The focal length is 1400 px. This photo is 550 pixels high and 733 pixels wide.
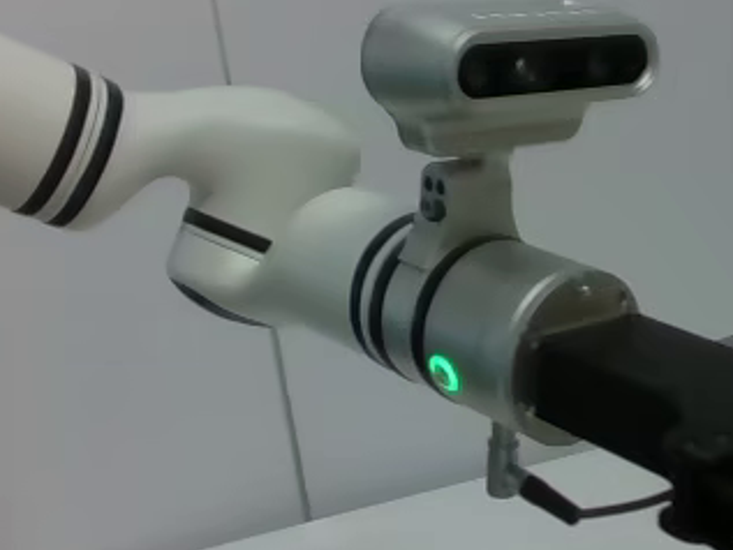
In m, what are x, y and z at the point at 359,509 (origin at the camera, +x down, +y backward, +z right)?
(0.151, -0.907, -0.004)

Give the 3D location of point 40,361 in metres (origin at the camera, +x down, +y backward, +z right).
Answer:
(0.051, -0.856, -0.190)

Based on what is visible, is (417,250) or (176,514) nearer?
(417,250)

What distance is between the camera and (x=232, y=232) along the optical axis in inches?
21.64

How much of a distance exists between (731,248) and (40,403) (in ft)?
1.529

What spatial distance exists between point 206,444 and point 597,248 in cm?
28.6

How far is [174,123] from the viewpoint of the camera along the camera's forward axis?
53.5 centimetres

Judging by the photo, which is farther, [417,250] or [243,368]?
[243,368]

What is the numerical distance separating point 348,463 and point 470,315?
485mm

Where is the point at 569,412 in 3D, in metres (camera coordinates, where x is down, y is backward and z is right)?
(0.041, -0.411, 0.060)

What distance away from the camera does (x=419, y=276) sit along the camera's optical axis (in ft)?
1.503

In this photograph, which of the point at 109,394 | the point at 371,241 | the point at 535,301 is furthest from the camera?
the point at 109,394

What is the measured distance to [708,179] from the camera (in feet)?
3.115

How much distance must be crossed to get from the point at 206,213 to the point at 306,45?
0.344 meters

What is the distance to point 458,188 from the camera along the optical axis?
0.450m

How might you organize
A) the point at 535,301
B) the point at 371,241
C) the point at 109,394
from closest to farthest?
1. the point at 535,301
2. the point at 371,241
3. the point at 109,394

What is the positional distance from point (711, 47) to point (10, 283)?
47.7 centimetres

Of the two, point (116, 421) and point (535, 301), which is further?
point (116, 421)

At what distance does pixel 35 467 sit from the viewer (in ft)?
2.821

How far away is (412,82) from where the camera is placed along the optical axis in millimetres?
423

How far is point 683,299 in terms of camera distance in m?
0.952

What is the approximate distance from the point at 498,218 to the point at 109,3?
0.456m

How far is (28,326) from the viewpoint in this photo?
85.3cm
